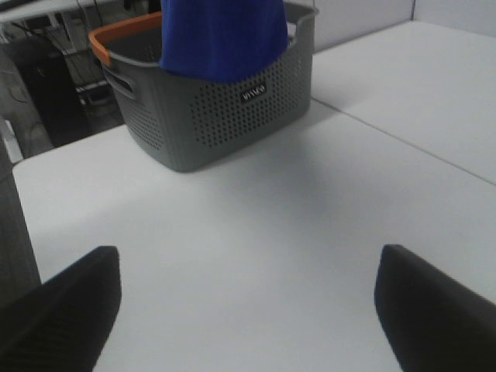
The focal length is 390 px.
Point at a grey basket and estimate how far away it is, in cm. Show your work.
Pixel: (233, 108)
Opposite edges: (116, 98), (311, 78)
Size in the image = √((311 - 116)² + (98 - 78)²) = 196 px
Physical size ≈ 34.7 cm
Depth = focal length · physical size / size in the image = 390 · 34.7 / 196 = 69.0 cm
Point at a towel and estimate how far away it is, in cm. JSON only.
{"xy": [221, 35], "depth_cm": 44.8}
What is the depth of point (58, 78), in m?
2.018
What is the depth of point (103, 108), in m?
2.381
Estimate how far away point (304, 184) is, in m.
0.595
